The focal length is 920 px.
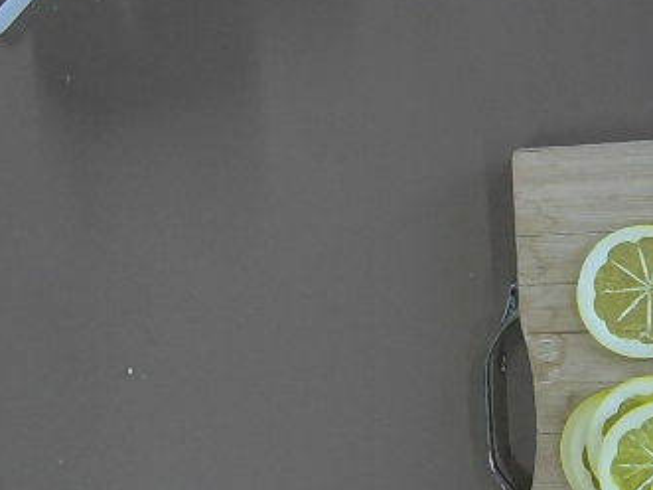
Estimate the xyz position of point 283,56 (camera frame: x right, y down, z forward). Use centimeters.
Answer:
(-2.2, -9.4, 46.2)

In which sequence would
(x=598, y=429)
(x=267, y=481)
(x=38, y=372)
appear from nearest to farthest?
(x=598, y=429) → (x=267, y=481) → (x=38, y=372)

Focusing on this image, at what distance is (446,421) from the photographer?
1.430 feet

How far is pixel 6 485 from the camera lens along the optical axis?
497 mm

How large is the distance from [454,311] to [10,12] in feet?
0.918

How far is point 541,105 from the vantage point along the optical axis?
42.7cm

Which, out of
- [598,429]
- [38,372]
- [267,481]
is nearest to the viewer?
[598,429]

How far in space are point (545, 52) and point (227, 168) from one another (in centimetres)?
16.7

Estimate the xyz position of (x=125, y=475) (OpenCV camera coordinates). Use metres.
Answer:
(-0.099, 0.115, 0.479)

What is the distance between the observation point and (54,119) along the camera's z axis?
49.5 cm

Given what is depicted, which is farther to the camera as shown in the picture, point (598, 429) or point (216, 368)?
point (216, 368)

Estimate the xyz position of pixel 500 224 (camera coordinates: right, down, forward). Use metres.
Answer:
(0.082, -0.010, 0.431)

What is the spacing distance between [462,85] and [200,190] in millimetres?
142

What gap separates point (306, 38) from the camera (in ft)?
1.507

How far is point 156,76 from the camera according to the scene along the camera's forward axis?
480 millimetres

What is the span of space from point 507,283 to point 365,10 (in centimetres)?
15.1

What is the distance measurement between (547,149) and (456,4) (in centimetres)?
8.6

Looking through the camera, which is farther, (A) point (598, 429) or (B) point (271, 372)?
(B) point (271, 372)

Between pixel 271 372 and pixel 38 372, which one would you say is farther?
pixel 38 372

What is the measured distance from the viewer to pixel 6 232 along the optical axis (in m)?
0.500

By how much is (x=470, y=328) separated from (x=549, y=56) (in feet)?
0.445

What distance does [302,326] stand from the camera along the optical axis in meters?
0.456

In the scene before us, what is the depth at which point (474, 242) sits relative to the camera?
434 millimetres
